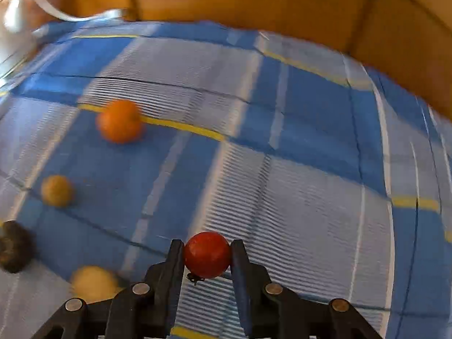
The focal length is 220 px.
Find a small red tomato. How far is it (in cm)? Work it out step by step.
Pixel: (208, 251)
Opposite edges: (207, 231), (207, 278)
Size in the image = 278 - 231 = 47 px
Actual size ≈ 2.5 cm
Distance = focal length * actual size / size in the image = 220 * 2.5 / 47 = 11.7 cm
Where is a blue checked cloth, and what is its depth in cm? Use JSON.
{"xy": [272, 141], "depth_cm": 18.8}
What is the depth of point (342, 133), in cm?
19.6
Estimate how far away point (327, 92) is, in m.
0.222
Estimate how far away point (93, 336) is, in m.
0.062
